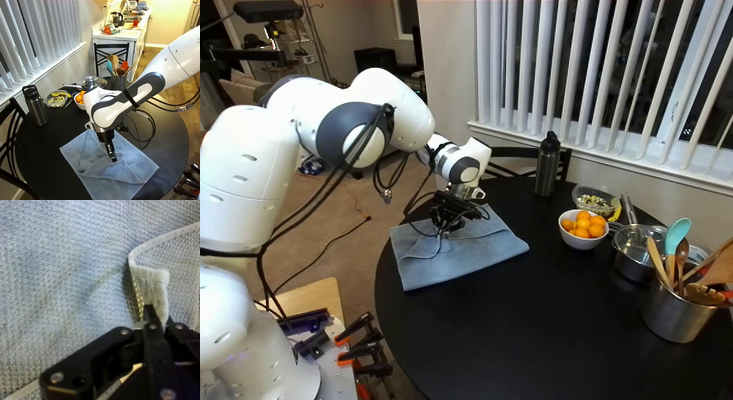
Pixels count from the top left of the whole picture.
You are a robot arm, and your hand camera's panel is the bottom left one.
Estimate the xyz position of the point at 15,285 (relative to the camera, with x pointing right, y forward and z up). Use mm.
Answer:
(-67, 170, 12)

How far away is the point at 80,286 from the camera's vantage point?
0.186m

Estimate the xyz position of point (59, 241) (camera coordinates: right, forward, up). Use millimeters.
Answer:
(-35, 178, 50)

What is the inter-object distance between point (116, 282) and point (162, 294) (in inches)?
1.99

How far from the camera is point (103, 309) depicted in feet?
0.635

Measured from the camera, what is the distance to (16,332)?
0.172 metres

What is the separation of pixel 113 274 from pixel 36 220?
7.9cm

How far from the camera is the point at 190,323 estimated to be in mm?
224

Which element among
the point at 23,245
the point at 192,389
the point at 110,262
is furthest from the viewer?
the point at 110,262

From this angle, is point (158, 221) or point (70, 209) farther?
point (158, 221)

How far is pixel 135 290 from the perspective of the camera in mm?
195

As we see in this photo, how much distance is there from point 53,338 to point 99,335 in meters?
0.041

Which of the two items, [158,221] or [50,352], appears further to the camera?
[158,221]

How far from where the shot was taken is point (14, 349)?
17.1 cm

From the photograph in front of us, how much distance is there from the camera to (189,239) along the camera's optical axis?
20.7 cm

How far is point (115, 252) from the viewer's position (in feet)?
0.633

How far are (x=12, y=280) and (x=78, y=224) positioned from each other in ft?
0.237
